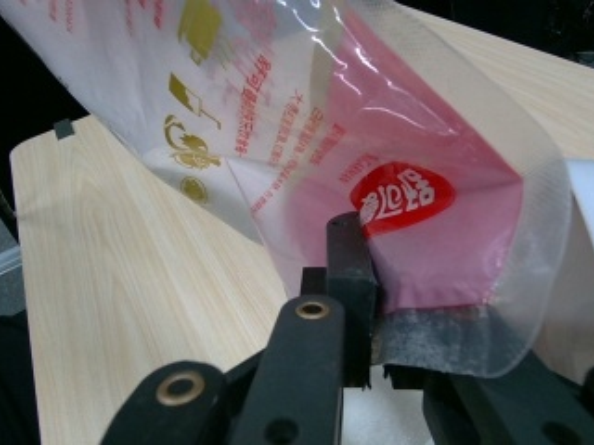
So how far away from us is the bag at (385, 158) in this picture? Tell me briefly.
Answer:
Depth: 9.2 cm.
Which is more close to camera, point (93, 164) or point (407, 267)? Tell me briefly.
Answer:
Point (407, 267), I think.
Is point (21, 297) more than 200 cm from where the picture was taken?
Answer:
no
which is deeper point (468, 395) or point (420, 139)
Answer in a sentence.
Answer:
Point (420, 139) lies farther out.
